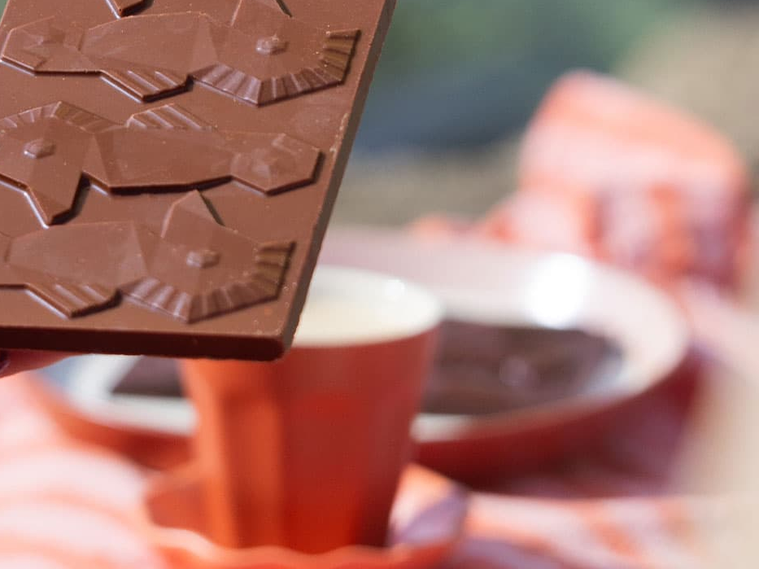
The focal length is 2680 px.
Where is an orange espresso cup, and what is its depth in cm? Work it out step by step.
Location: (316, 420)
Opposite edges: (231, 547), (407, 283)
Apparent span = sqrt((407 - 231)^2 + (547 - 283)^2) = 317 px
True span ≈ 8.1 cm
Distance from the camera = focal length * true span / apparent span = 2680 * 8.1 / 317 = 68.5 cm
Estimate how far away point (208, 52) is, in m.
0.59
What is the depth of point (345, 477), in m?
0.68
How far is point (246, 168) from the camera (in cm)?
56.0
